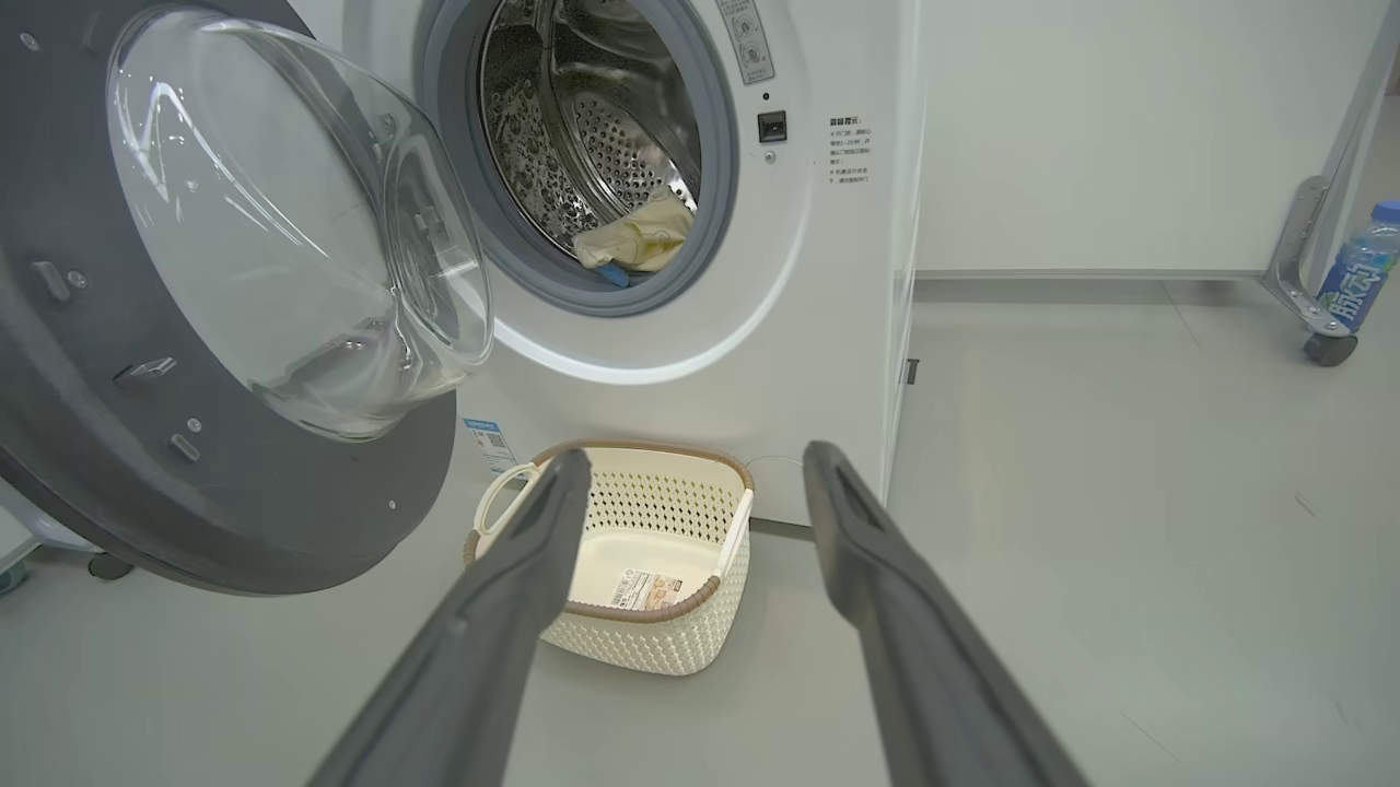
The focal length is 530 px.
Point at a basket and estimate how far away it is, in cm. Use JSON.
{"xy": [643, 624], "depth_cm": 43.0}
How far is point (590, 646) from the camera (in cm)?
48.4
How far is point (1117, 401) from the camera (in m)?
0.725
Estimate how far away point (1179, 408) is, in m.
0.692
